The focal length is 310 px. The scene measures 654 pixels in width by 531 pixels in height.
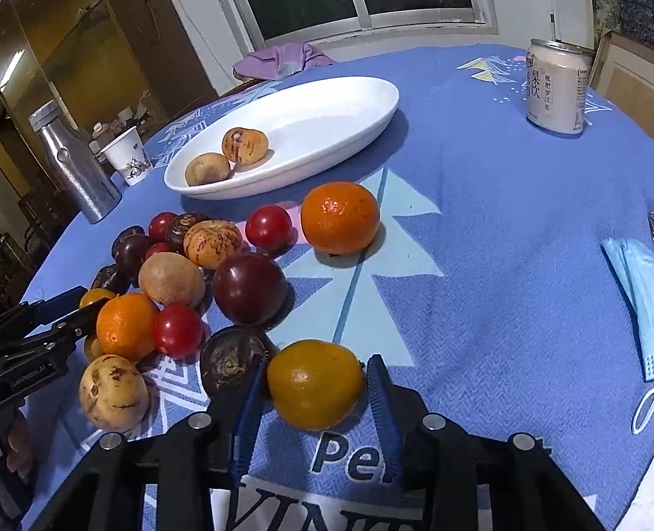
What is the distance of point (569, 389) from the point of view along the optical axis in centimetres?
9.5

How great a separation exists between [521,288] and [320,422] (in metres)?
0.116

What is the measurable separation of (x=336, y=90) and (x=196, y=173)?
0.210 m

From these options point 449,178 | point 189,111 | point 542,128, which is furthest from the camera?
point 189,111

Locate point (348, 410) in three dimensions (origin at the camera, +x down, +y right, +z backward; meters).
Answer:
(0.054, 0.008, -0.107)

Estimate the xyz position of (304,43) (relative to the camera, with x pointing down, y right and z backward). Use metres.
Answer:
(-0.828, -0.077, -0.931)

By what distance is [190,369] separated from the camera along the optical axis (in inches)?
6.23

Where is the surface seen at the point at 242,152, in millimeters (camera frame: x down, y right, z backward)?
(-105, -77, -264)

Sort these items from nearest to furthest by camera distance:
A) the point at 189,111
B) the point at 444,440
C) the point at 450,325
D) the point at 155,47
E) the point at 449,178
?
the point at 444,440 < the point at 450,325 < the point at 449,178 < the point at 155,47 < the point at 189,111

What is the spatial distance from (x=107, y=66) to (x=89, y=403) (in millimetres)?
1888

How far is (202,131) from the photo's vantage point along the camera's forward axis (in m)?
0.355

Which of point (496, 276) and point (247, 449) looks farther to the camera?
point (496, 276)

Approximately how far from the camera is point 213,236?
0.187 m

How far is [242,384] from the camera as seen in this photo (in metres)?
0.095

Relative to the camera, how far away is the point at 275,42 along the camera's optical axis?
1.254m

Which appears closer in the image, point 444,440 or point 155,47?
point 444,440

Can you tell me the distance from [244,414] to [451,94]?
390mm

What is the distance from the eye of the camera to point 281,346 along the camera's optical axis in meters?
0.154

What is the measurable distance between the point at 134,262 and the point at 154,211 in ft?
0.422

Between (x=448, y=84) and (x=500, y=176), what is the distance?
0.752ft

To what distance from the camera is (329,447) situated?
0.113 m

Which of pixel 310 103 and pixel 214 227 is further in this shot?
pixel 310 103

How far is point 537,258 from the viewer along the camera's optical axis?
0.143 metres
